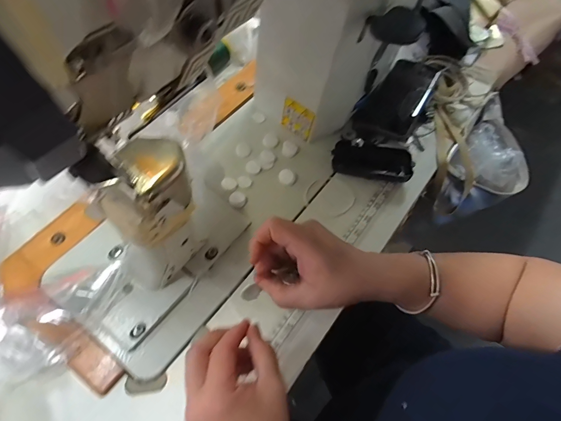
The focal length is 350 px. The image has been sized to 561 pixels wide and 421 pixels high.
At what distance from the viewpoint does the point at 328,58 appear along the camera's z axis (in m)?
0.41

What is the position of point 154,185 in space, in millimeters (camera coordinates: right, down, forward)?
(-97, -19, 273)

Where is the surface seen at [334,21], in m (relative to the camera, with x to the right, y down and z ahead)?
(0.057, -0.197, 0.368)

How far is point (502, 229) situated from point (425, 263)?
1675mm

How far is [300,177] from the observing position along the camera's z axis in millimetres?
501

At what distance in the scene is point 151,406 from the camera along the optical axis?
353 millimetres

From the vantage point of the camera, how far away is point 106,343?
373 millimetres

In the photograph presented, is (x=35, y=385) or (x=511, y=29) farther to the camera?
(x=511, y=29)

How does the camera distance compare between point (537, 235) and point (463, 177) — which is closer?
point (463, 177)

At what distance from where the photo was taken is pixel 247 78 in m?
0.55

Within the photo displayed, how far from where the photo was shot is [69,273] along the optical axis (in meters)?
0.40

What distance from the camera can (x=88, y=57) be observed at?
143 mm

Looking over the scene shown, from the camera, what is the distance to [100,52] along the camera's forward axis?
0.14 m

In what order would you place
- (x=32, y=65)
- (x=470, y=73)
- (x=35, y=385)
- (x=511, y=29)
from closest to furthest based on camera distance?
1. (x=32, y=65)
2. (x=35, y=385)
3. (x=470, y=73)
4. (x=511, y=29)

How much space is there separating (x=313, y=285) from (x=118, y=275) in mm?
227

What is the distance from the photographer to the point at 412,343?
1.738 ft

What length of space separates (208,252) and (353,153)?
25.2cm

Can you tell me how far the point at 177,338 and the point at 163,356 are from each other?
0.89 inches

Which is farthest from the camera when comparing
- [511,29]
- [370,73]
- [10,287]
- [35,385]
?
[511,29]

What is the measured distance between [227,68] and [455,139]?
0.40m

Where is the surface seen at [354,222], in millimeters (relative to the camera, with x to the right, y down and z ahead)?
(99, 16, 471)

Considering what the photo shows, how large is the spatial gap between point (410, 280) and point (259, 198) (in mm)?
224

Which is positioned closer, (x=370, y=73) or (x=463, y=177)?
(x=370, y=73)
